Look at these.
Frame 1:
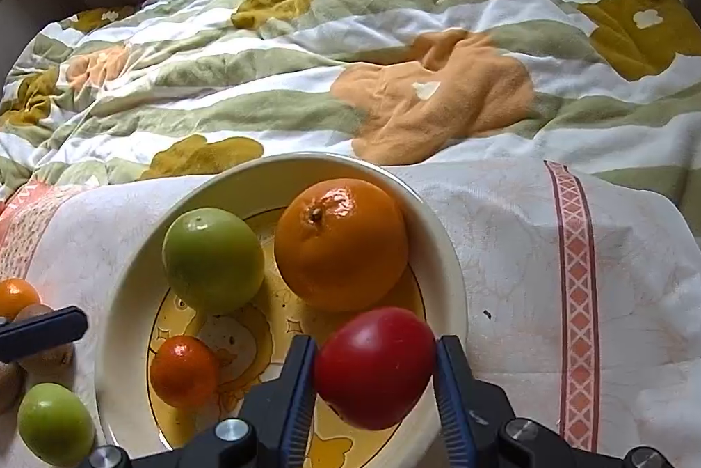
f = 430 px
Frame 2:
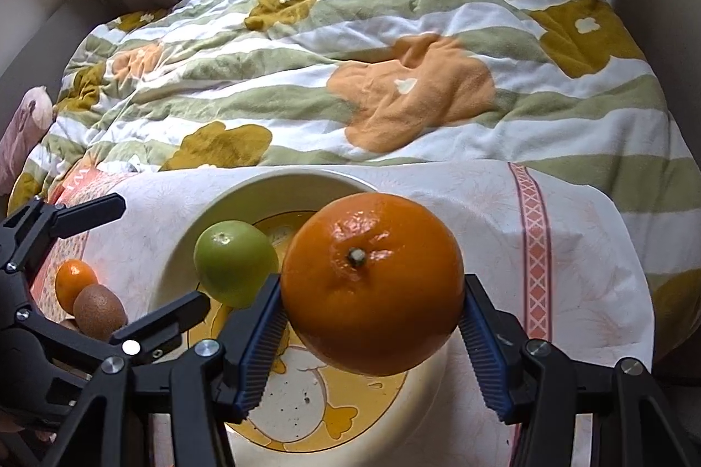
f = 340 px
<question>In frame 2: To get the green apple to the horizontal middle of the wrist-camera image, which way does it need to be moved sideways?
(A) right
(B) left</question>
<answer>(A)</answer>
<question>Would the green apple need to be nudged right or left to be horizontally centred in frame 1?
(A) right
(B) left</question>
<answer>(A)</answer>
